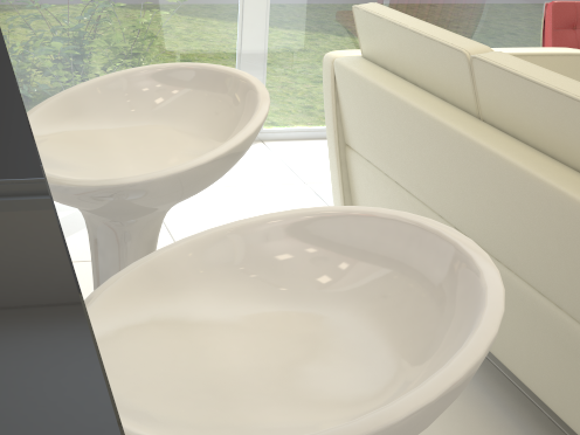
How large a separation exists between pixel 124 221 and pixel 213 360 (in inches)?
25.1

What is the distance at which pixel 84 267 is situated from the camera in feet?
11.4

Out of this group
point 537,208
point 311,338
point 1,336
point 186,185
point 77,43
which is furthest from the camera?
point 77,43

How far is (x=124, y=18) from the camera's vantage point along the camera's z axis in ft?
15.2

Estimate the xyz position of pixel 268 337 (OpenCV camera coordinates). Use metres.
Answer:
(-0.02, 0.13, 1.15)

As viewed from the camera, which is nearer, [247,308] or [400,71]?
[247,308]

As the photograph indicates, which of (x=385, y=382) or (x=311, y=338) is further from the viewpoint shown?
(x=311, y=338)

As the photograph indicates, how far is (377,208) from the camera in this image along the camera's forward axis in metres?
1.22

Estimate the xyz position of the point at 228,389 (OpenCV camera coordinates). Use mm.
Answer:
(-61, 167, 1043)

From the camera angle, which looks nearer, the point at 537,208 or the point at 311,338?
the point at 311,338

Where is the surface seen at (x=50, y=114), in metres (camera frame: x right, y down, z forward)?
(-0.43, -0.18, 1.82)

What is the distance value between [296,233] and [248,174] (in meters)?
3.30

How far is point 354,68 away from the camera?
3.23 meters

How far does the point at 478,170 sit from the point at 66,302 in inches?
85.8

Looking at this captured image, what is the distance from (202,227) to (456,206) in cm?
139

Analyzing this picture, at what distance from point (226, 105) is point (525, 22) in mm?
3796

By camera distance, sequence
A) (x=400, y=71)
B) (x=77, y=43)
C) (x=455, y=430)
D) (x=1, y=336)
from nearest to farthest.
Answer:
(x=1, y=336)
(x=455, y=430)
(x=400, y=71)
(x=77, y=43)

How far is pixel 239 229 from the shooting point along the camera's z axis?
1257 mm

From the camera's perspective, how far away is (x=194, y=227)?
12.8 feet

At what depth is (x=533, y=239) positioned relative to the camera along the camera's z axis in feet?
7.85

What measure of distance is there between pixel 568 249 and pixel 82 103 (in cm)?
106

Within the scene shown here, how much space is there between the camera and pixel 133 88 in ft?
6.23

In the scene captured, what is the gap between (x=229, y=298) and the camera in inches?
48.1
